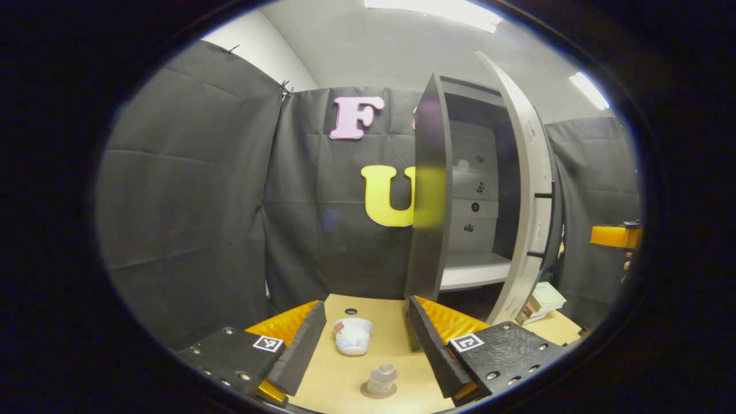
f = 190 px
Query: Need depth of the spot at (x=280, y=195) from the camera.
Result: 85 centimetres, roughly.
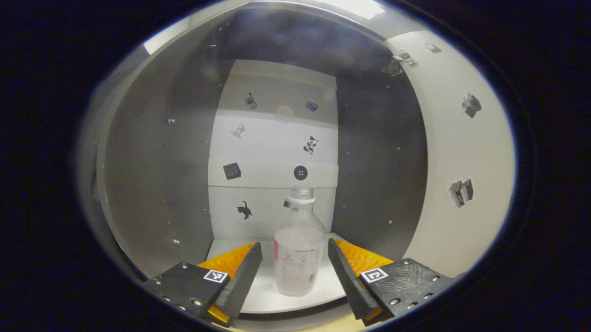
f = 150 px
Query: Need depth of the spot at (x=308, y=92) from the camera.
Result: 41 centimetres, roughly.
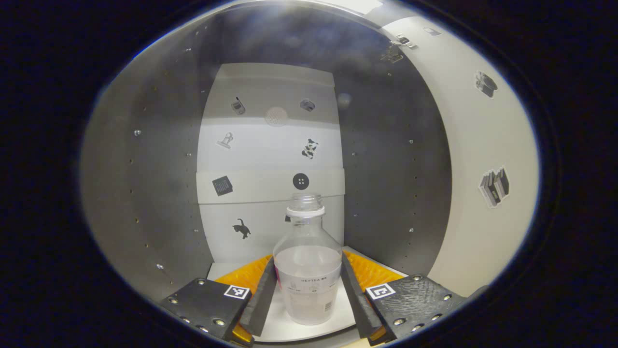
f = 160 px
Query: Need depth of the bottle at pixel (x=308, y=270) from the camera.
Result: 10 centimetres, roughly.
